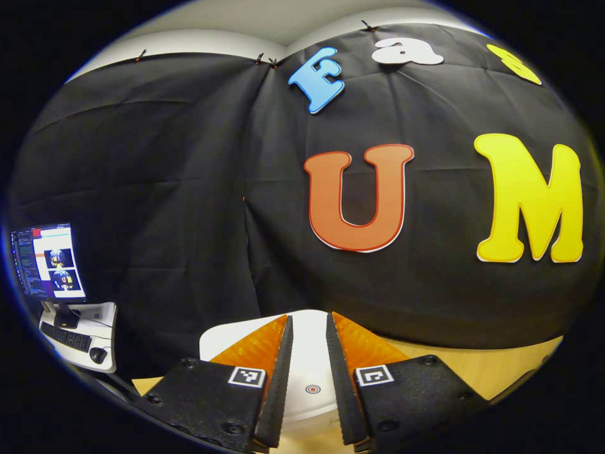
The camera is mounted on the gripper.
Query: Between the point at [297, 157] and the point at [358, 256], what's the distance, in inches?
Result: 15.8
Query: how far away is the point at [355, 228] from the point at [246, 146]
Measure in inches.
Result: 21.4
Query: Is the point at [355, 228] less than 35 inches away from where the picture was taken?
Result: Yes
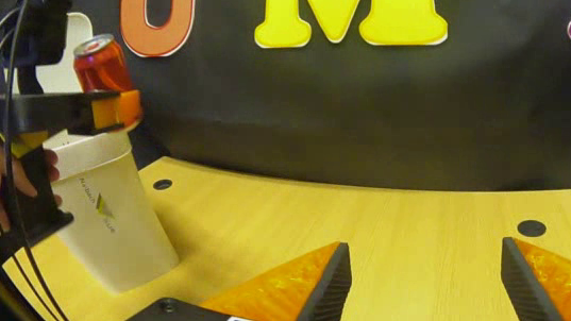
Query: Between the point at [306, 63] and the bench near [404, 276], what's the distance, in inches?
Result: 17.2
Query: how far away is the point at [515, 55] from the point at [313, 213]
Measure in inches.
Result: 19.6
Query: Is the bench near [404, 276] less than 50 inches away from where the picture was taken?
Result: Yes
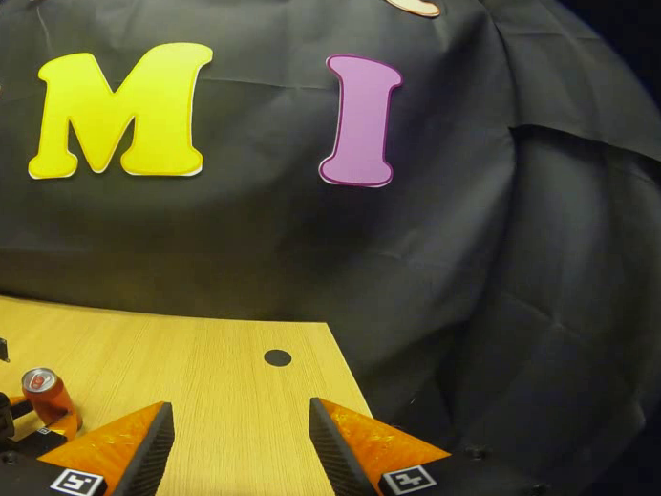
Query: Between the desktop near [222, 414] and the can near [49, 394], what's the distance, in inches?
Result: 9.9
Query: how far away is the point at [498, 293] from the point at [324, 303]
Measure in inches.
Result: 17.5
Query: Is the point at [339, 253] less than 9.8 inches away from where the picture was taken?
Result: No
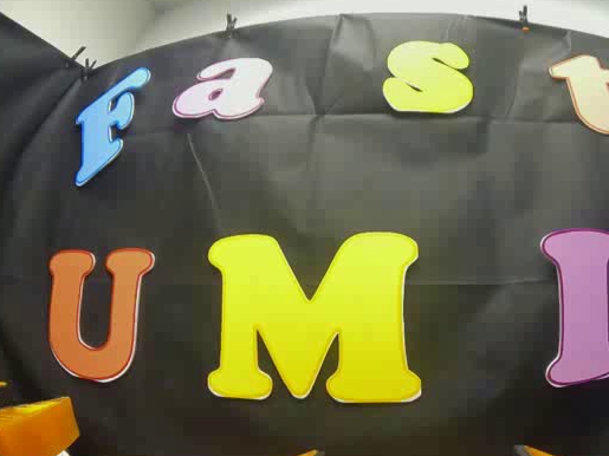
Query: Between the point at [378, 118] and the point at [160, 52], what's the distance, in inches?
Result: 27.7
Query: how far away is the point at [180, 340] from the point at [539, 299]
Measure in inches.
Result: 24.0
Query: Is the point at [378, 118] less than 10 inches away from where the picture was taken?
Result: No
